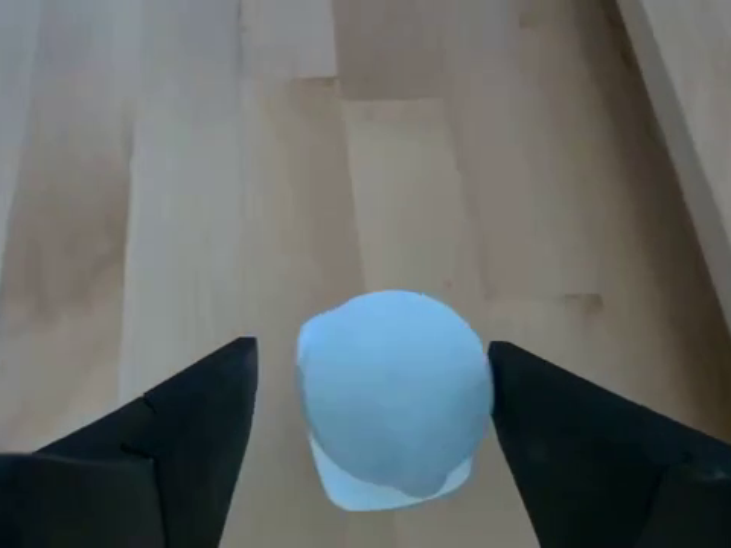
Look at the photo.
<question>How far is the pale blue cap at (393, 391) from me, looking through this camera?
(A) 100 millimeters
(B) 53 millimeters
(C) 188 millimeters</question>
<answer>A</answer>
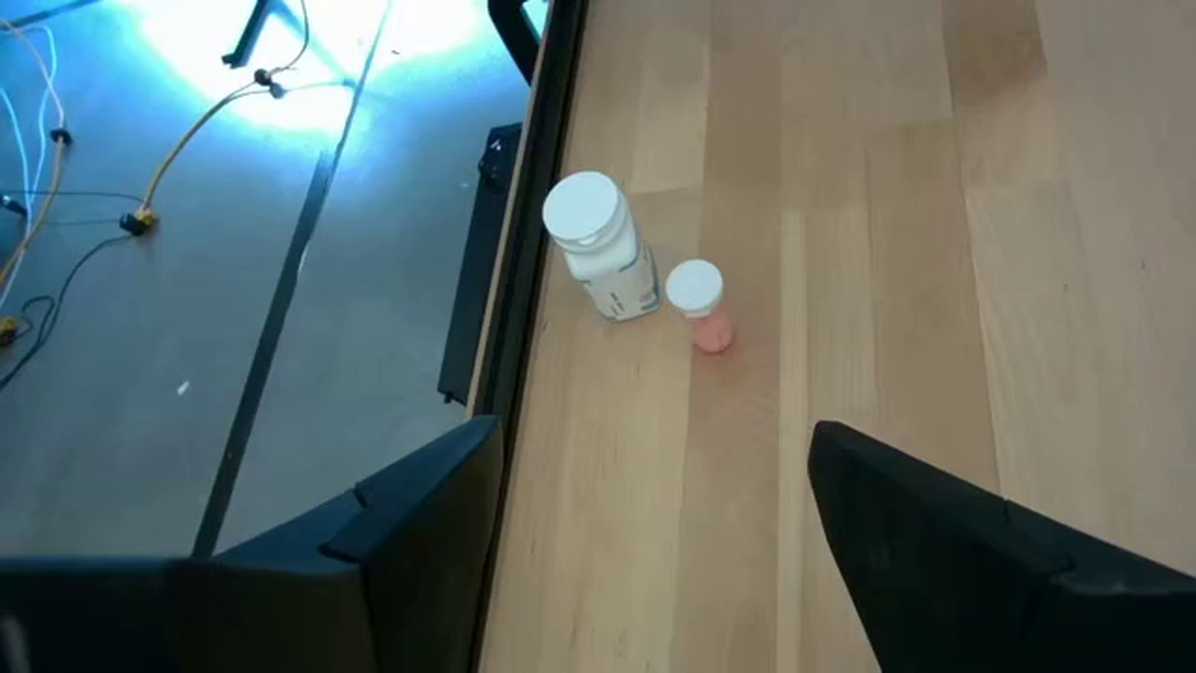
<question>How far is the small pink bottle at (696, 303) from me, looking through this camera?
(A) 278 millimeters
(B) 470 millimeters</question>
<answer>A</answer>
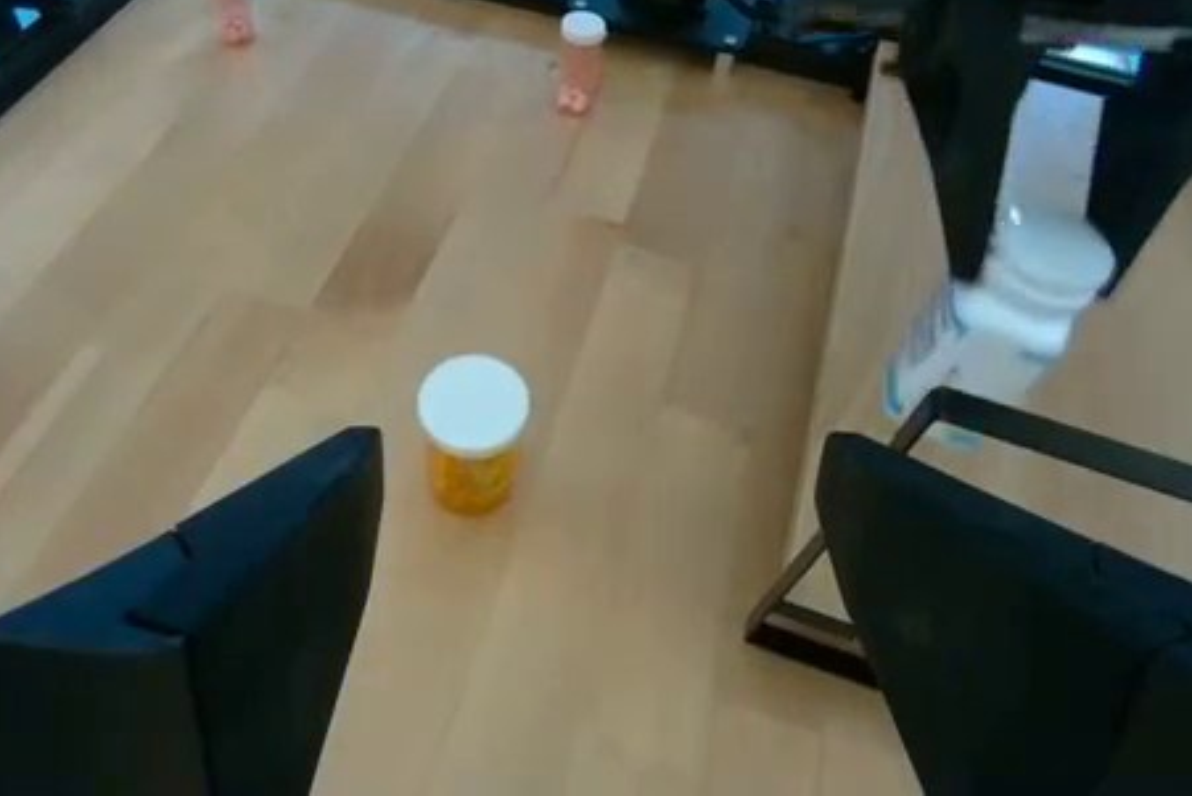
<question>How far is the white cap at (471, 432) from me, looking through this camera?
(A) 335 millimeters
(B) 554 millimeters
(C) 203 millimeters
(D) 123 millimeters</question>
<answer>A</answer>
